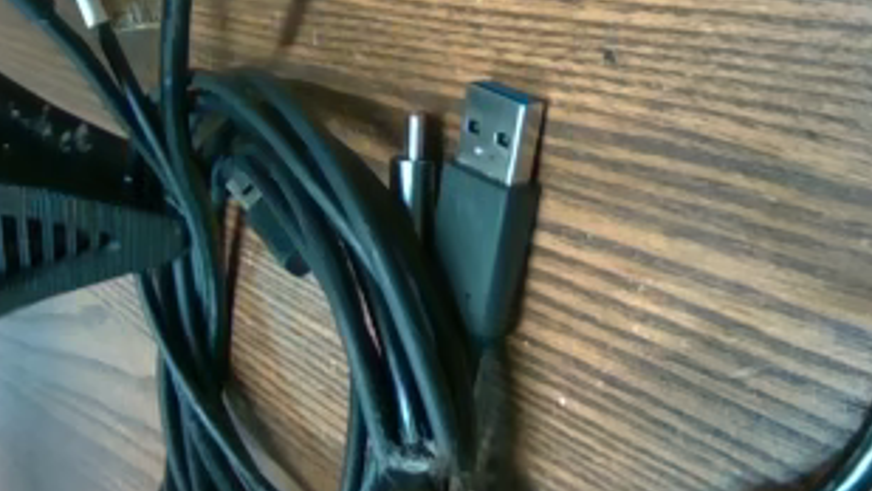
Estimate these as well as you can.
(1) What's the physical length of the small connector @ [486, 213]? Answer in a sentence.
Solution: The estimated length of the small connector @ [486, 213] is 3.9cm.
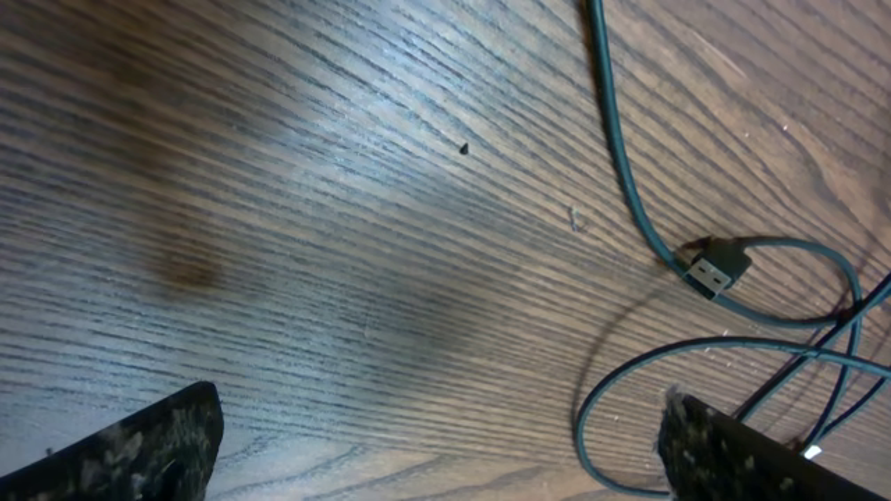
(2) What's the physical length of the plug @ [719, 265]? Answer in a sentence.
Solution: The estimated length of the plug @ [719, 265] is 2.3cm.
